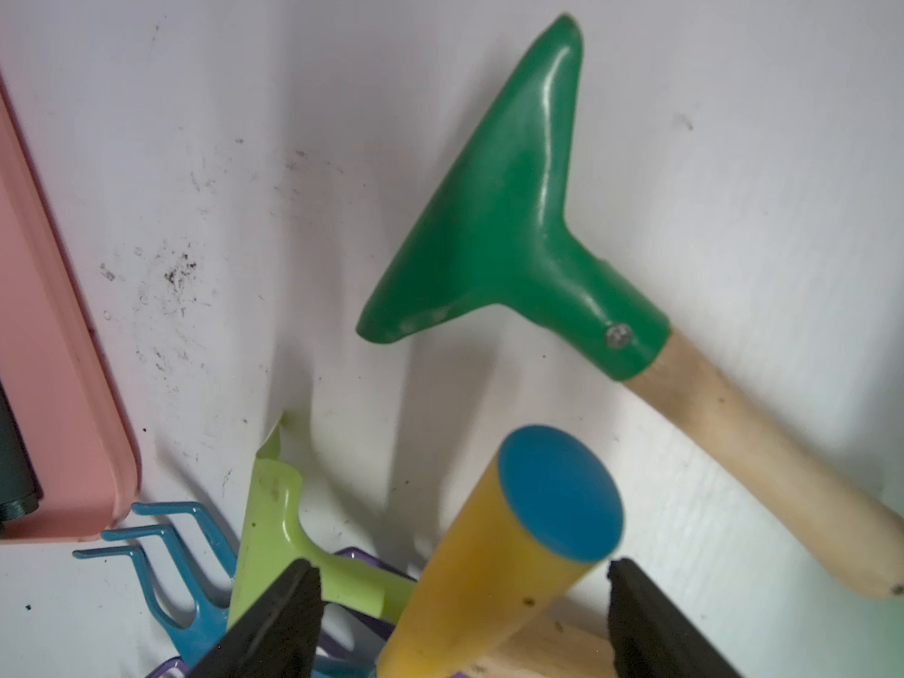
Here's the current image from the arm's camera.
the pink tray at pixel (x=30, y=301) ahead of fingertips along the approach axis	10.5 centimetres
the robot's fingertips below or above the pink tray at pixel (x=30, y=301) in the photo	below
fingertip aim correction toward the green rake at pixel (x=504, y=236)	right 0.9 centimetres, up 6.8 centimetres
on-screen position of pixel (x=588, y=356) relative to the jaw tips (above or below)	above
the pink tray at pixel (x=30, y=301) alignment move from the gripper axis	left 19.0 centimetres, up 2.3 centimetres
